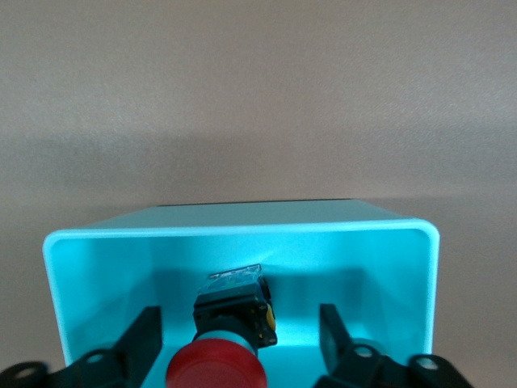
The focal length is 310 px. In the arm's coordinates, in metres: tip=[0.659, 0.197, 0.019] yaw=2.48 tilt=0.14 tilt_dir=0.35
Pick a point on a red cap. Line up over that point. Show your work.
Red cap: at (211, 363)
Spot straight below the gripper: (247, 290)
Error right in the picture ≈ -0.003 m
Error up in the picture ≈ 0.017 m (measured parallel to the ground, though from here the point appears below the landing spot)
Picture right, in the arm's axes = (cos(yaw), sin(yaw)) = (cos(2.48), sin(2.48)) = (-0.789, 0.614)
Picture up, in the arm's axes = (-sin(yaw), cos(yaw)) = (-0.614, -0.789)
Move = error right × picture right + error up × picture up = -0.003 × (-0.789, 0.614) + 0.017 × (-0.614, -0.789) = (-0.008, -0.015) m
Goal = tip + move = (0.659, 0.197) + (-0.008, -0.015) = (0.651, 0.182) m
Length of the move = √((-0.008)² + (-0.015)²) = 0.017 m
Already lined up (within 0.02 m)? 0.017 < 0.02, so yes
